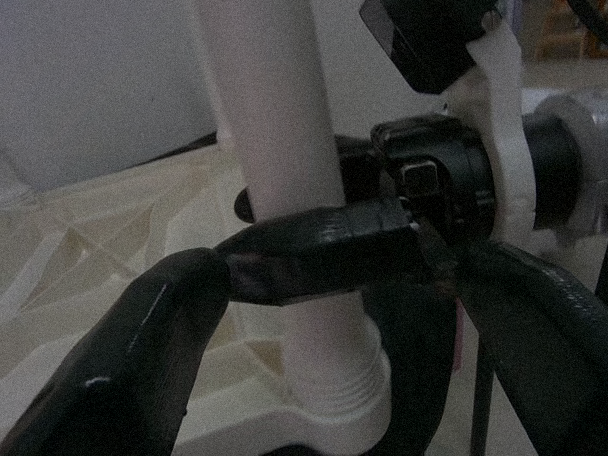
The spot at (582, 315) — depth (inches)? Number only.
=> 2.5
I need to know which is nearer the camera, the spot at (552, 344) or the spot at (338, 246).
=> spot at (552, 344)
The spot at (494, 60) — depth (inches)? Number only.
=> 4.4
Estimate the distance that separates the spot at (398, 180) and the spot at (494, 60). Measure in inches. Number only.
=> 1.7
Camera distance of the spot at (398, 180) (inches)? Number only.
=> 4.9
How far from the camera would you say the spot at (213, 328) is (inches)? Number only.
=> 3.7
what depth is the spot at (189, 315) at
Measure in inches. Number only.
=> 2.9
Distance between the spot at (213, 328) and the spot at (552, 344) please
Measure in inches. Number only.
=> 2.8
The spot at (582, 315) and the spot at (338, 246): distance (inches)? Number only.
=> 2.1
